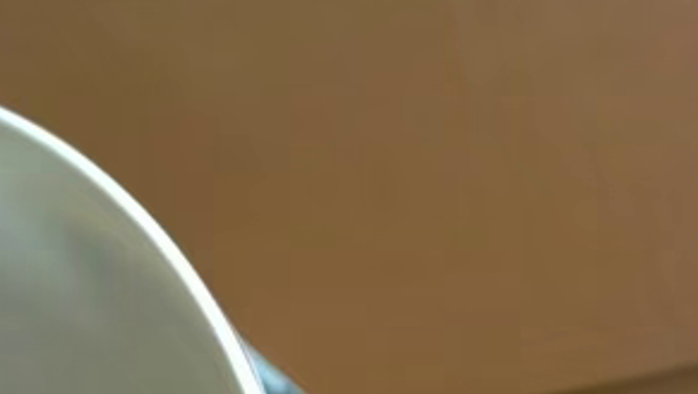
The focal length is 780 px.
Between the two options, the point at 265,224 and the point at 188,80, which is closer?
the point at 188,80

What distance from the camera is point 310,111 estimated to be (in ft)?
1.142

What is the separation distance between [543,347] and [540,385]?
2.44 inches

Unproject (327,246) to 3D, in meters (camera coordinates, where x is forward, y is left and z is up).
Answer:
(0.428, 0.013, -0.027)

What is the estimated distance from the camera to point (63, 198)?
0.115m

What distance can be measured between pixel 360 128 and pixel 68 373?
24.2 centimetres

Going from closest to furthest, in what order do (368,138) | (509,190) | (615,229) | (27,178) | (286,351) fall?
(27,178) → (368,138) → (509,190) → (615,229) → (286,351)

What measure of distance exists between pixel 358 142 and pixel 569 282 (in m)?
0.187

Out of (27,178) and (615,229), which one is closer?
(27,178)

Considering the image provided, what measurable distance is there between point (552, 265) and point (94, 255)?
0.375 metres

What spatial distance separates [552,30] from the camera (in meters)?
0.325

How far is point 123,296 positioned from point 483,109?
256 mm

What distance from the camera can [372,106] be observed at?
34.9 cm

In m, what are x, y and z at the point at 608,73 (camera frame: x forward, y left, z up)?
(0.347, -0.111, 0.053)

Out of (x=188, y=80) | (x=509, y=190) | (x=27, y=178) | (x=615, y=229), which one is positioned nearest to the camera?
(x=27, y=178)

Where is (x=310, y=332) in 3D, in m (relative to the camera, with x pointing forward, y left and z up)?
(0.500, 0.025, -0.087)

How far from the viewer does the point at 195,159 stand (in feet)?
1.199

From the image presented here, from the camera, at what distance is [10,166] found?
0.365 feet

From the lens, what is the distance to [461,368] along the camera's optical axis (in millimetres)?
559

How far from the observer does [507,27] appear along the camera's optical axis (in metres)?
0.321

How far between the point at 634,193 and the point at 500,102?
0.357ft

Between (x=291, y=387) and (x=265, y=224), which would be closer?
(x=291, y=387)

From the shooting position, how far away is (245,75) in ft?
1.079
